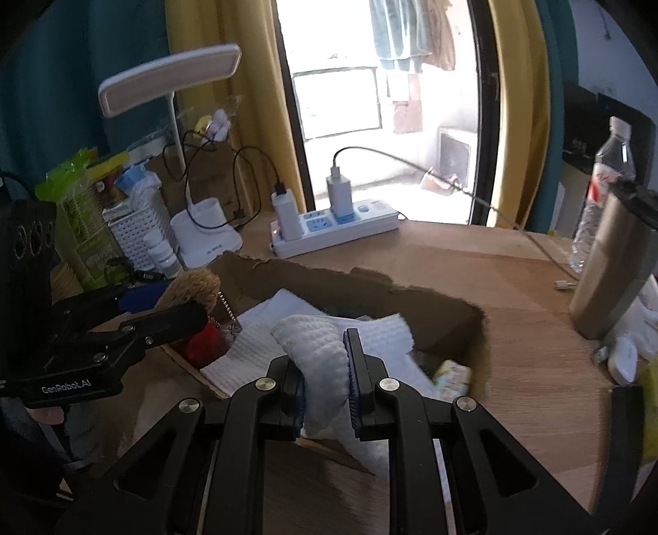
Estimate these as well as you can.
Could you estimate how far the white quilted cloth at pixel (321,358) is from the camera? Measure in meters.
0.087 m.
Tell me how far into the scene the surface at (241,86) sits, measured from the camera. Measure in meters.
0.395 m.
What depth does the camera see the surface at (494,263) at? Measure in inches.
11.0 in.
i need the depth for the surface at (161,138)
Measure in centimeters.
44.1 cm.
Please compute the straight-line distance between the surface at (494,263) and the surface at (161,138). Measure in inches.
27.1 in.
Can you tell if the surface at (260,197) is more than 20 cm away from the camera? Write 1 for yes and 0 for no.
1
